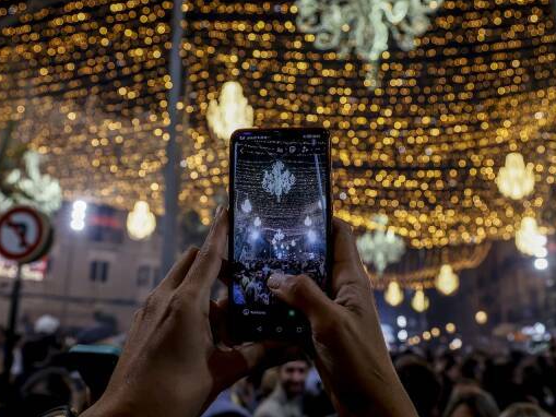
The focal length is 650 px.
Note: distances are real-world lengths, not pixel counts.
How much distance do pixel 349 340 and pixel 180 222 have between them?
101ft

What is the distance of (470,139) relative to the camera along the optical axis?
1791cm

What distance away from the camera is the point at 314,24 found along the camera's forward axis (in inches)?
371

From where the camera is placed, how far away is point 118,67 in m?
16.0

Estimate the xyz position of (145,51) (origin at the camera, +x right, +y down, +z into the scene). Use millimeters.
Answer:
(-3191, -3783, 15397)

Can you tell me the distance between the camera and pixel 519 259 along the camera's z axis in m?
48.3

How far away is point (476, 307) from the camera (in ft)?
195

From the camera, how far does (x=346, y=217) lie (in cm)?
2306

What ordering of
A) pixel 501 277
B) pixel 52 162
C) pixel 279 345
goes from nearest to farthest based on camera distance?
pixel 279 345 → pixel 52 162 → pixel 501 277

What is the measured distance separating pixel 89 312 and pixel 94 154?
19.9 m

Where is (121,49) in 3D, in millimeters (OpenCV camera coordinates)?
(-3650, -3713, 14894)

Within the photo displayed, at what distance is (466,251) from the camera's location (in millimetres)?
33576

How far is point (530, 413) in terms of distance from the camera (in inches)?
130

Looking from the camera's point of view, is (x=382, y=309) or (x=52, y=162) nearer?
(x=52, y=162)

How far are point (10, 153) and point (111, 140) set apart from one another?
3.80 m

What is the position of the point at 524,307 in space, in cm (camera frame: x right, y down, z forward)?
(1799, 718, 4771)

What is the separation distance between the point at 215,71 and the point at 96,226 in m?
26.5

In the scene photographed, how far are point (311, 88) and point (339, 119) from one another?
4.80 feet

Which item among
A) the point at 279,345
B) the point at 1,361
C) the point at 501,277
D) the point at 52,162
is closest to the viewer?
the point at 279,345

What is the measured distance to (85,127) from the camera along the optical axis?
19815 millimetres

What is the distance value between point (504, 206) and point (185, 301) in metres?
23.8

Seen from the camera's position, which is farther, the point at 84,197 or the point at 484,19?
the point at 84,197

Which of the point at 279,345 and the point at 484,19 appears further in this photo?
the point at 484,19
